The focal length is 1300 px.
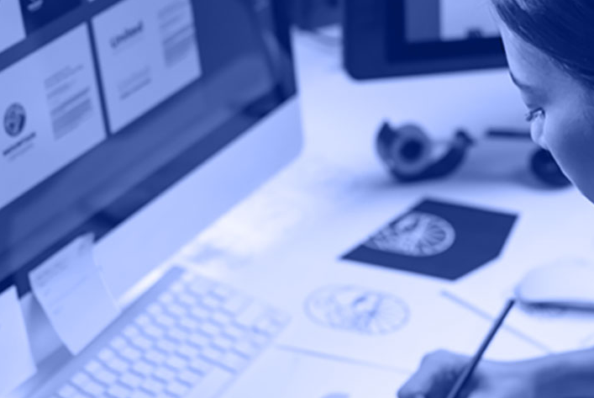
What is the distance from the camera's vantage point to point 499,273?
1.33 meters

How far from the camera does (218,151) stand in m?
1.30

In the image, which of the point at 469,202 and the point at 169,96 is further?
the point at 469,202

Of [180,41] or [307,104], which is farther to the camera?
[307,104]

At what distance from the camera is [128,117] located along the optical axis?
118 cm

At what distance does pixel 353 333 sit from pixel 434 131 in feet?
1.51

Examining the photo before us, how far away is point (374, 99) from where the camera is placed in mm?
1725

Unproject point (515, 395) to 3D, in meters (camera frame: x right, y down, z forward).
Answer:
(0.19, 0.17, 1.09)

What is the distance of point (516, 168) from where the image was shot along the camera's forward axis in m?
1.55

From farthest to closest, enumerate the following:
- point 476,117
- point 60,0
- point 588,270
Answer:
point 476,117 → point 588,270 → point 60,0

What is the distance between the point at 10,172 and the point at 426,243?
50 cm

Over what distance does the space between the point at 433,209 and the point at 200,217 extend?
31 centimetres

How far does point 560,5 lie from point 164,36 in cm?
47

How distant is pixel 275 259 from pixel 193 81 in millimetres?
231

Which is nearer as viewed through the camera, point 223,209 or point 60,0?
point 60,0

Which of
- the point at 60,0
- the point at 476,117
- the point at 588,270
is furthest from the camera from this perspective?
the point at 476,117

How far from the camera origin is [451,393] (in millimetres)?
1086

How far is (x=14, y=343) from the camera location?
1.08m

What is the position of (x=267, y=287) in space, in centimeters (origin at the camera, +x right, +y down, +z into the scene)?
(-3, 9, 133)

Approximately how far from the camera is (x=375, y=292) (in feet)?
4.28

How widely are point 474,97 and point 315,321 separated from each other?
22.2 inches

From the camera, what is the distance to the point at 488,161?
1.57 m

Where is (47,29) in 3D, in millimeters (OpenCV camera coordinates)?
(-204, -138, 1077)
